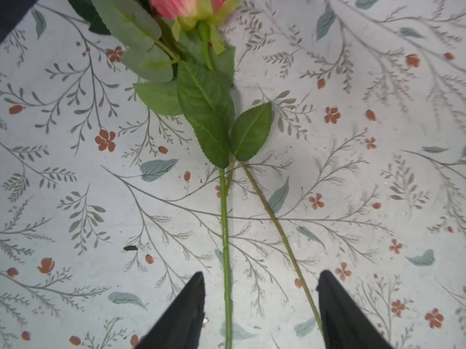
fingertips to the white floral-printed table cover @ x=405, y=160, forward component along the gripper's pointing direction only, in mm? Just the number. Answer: 119
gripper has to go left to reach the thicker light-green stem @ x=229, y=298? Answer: Yes
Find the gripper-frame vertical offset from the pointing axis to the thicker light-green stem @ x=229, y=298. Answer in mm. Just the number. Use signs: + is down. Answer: 84
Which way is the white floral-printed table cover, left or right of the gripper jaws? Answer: right
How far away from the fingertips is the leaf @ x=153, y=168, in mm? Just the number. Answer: 138
